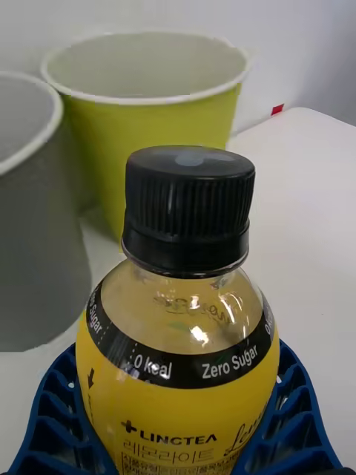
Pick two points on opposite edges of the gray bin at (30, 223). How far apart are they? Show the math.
Real span ≈ 26.5 cm
Opposite edges: (45, 84), (45, 343)
Span in the image = 343 - 84 = 259 px
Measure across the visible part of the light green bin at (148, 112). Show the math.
Real span ≈ 16.7 cm
Opposite edges: (80, 148), (243, 78)
Span in the image = sqrt((243 - 80)^2 + (148 - 78)^2) = 177 px
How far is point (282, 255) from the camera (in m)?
0.41
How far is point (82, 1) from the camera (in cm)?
31.8
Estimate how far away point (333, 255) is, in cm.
41.1
